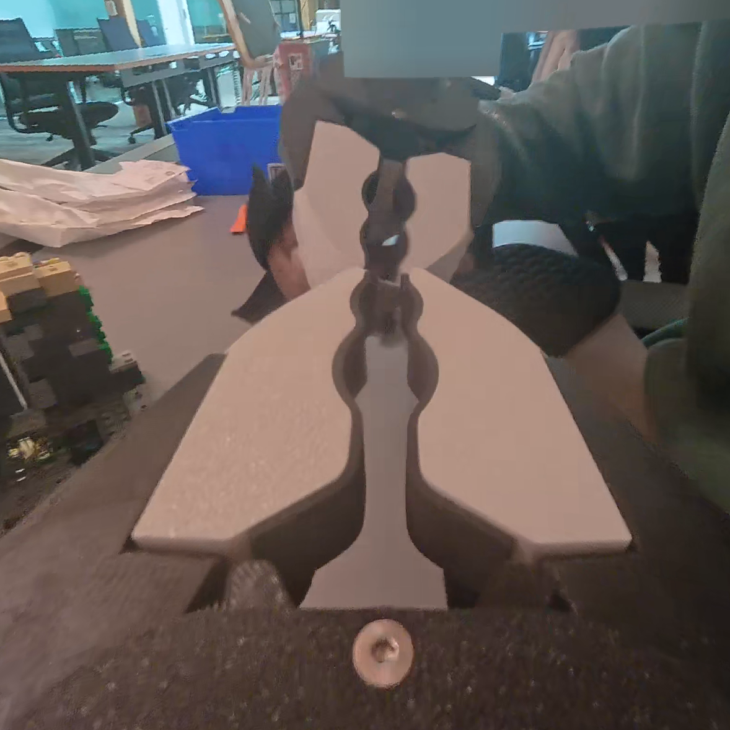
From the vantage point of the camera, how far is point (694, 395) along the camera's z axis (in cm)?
26.1

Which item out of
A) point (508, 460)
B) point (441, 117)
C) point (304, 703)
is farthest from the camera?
point (441, 117)

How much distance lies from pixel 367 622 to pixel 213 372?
0.174 feet

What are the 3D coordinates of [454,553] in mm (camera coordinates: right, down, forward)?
(13, 26, 74)

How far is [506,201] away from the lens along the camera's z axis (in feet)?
1.249

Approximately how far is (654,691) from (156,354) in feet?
1.222

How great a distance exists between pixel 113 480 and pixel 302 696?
4.1 centimetres

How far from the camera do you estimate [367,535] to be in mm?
241

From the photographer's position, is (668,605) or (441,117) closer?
(668,605)

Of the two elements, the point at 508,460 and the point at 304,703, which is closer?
the point at 304,703

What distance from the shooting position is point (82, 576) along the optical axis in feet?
0.209

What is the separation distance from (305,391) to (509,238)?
18.78 inches

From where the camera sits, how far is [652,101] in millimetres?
307

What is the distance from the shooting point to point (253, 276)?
0.470 metres

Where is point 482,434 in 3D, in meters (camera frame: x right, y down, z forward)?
(0.019, 0.010, 0.079)

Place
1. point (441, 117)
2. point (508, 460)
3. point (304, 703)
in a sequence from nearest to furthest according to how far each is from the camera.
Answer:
point (304, 703) < point (508, 460) < point (441, 117)

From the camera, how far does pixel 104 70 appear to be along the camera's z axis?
2651mm

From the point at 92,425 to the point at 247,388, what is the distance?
0.231 meters

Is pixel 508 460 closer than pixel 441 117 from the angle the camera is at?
Yes

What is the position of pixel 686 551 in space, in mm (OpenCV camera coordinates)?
(41, 23, 64)

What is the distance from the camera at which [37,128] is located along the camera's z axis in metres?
3.083

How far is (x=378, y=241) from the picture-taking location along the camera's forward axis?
22.5cm

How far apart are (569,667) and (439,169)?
0.178 meters
